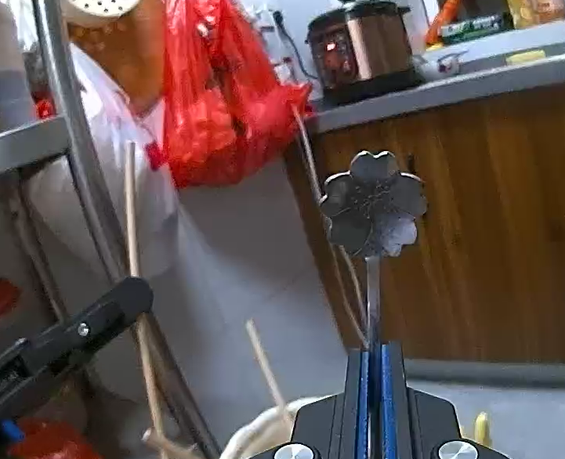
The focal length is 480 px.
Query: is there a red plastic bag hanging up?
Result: yes, there is
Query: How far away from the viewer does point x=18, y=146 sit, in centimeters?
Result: 44.9 cm.
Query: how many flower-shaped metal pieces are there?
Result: just one
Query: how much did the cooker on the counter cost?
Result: can't tell from the photo
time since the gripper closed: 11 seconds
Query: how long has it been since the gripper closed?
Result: 11 seconds
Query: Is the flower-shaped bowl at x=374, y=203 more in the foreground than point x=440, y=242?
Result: Yes.
